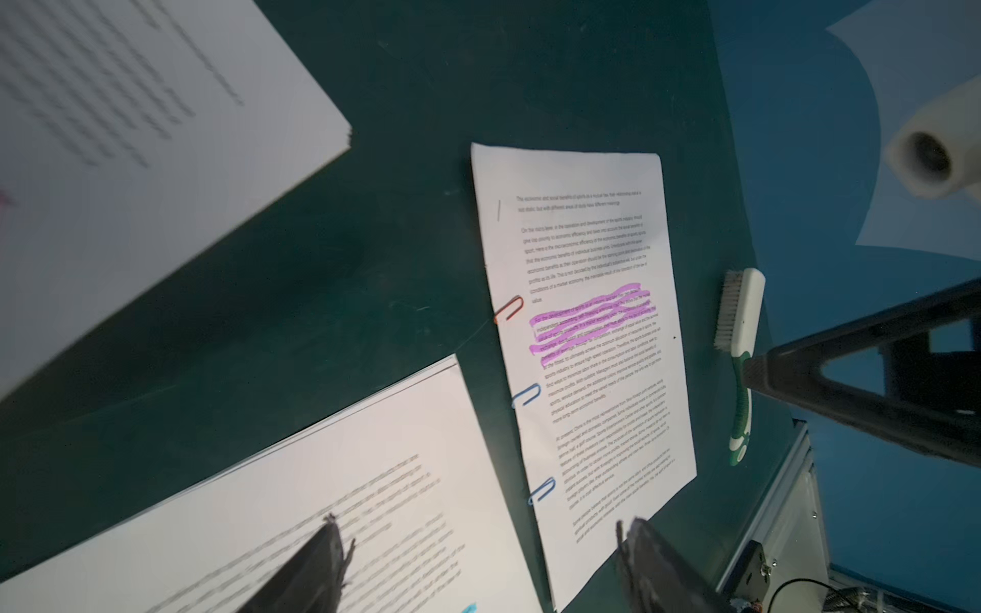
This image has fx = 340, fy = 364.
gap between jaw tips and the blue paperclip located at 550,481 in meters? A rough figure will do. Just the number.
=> 0.16
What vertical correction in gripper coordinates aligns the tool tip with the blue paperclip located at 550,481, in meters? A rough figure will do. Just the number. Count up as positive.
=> -0.11
